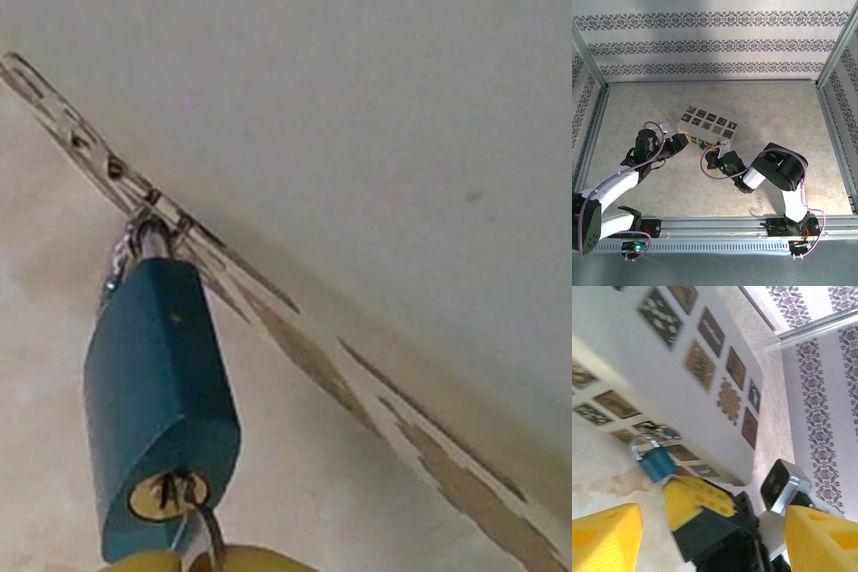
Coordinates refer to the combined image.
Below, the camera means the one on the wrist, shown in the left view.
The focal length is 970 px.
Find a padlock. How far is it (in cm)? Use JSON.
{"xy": [158, 413], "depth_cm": 9.4}
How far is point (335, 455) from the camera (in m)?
0.149
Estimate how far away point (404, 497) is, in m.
0.138
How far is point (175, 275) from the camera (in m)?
0.108
